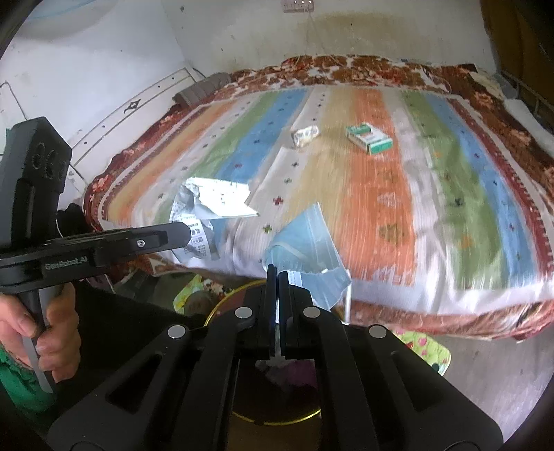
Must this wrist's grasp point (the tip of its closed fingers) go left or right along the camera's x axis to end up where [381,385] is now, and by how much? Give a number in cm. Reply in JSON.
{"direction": "right", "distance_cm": 3.1}

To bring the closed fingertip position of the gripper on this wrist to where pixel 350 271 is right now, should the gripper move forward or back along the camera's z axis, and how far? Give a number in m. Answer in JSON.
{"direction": "forward", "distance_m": 0.158}

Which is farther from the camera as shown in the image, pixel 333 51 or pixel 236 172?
pixel 333 51

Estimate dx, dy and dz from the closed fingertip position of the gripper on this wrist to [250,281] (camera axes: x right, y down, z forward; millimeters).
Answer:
(-48, 82, 262)

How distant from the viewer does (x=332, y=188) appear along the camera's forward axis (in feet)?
1.240

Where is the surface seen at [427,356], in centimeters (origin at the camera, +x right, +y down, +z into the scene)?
(39.5, 35.4, 35.7)

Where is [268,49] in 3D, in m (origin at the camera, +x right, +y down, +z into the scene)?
(-0.039, -1.097, 1.050)

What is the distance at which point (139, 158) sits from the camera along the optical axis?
78.7 centimetres

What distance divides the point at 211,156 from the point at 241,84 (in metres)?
0.808

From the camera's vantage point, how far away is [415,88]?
0.652 metres

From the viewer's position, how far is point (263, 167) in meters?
0.475

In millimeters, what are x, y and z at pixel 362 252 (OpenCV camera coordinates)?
(126, 47, 287)

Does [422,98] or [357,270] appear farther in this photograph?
[422,98]

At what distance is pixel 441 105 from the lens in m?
0.531

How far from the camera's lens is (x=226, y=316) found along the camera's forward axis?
7.5 centimetres

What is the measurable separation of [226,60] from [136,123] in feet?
2.523

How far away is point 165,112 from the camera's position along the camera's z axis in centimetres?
115.9

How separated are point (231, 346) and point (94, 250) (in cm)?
8.6

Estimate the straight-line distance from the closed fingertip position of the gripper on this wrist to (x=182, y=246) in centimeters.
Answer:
7.2

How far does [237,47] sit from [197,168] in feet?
3.809

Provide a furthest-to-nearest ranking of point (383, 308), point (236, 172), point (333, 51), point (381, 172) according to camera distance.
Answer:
point (333, 51) → point (236, 172) → point (381, 172) → point (383, 308)

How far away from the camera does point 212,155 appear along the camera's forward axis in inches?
23.03

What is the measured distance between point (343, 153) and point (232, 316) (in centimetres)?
45.1

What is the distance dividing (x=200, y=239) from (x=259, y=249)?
189mm

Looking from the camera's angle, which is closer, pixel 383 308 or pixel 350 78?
pixel 383 308

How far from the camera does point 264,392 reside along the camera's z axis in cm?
34.3

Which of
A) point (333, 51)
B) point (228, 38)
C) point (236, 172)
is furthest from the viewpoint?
point (228, 38)
